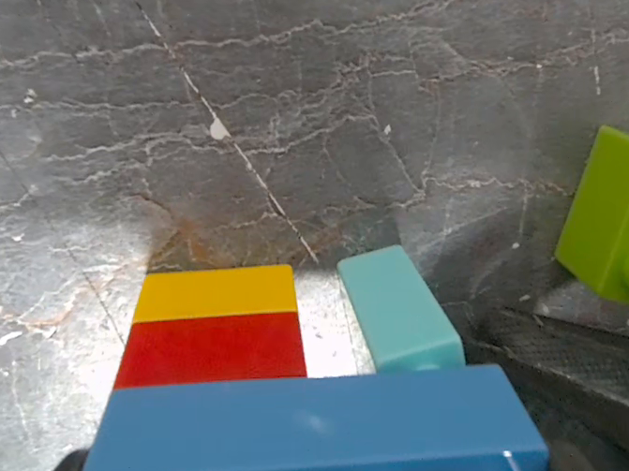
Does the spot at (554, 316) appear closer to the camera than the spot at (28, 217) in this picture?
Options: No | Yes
No
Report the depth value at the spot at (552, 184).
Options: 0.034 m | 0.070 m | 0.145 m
0.145 m
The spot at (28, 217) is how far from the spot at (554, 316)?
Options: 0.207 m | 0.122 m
0.122 m
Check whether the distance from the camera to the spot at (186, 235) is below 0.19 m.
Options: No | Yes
Yes
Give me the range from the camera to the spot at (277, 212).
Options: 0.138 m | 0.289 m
0.138 m
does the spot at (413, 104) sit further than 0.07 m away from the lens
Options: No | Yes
Yes
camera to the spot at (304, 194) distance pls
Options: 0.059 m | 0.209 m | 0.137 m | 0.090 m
0.137 m
